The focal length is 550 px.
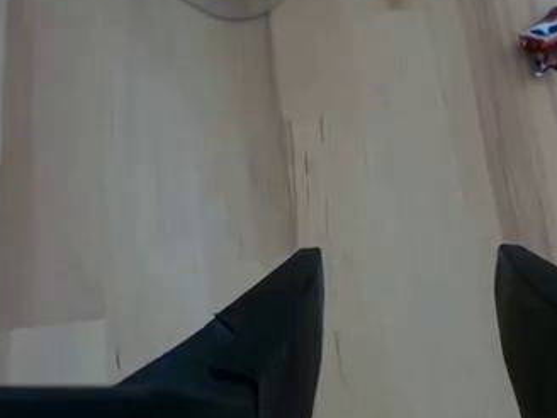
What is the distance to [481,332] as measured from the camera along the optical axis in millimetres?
275

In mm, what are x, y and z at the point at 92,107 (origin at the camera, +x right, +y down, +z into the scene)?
(-94, -52, 292)

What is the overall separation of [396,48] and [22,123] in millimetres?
202

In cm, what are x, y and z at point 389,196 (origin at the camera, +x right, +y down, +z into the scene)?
(5.9, -0.7, 28.9)

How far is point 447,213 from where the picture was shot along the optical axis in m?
0.289

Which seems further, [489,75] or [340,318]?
[489,75]

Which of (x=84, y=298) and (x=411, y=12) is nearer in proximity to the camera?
(x=84, y=298)

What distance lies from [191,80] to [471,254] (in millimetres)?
175

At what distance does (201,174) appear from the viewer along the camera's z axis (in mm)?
287

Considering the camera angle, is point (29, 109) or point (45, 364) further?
point (29, 109)

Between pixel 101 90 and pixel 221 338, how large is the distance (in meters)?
0.250

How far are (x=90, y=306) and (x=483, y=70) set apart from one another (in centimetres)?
24.5

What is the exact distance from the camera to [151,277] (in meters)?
0.274

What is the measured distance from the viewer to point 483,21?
31.8 centimetres

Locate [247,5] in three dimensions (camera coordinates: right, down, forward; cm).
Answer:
(-1.7, -11.5, 31.1)

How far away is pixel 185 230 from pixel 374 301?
0.100 metres

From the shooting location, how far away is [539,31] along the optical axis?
11.97 inches

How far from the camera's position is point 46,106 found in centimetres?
29.1

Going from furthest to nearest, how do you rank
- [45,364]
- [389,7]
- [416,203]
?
[389,7] > [416,203] > [45,364]

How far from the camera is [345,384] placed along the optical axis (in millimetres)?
266

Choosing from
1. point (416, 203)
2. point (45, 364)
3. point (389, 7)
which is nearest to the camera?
point (45, 364)

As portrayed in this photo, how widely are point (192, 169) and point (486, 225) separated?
6.21 inches

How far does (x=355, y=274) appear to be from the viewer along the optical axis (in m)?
0.279
